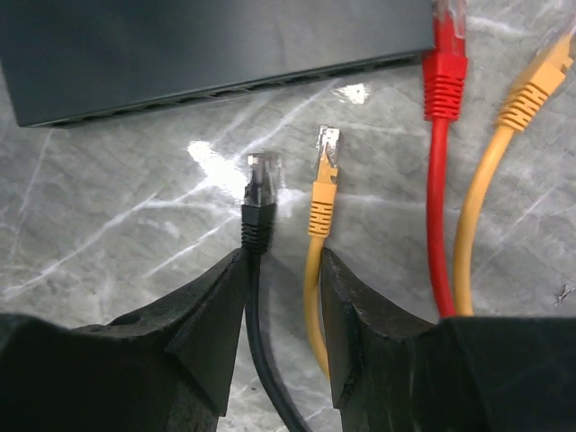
(1) The black box at [216, 40] or the spot at [94, 283], which one's closer?
Solution: The black box at [216, 40]
(2) Of the spot at [364, 172] and the spot at [133, 296], which has the smaller depth?
Solution: The spot at [364, 172]
(3) Would you say the ports at [270, 83] is behind the spot at [399, 319], depth-wise, from the camera's view? Answer yes or no.
Solution: Yes
(4) Which one's nearer, the spot at [154, 256] or the spot at [132, 66]?
Solution: The spot at [132, 66]
(5) Where along the depth axis is the black plug at [259, 193], counting from the camera, in inches?
Solution: 5.8 inches
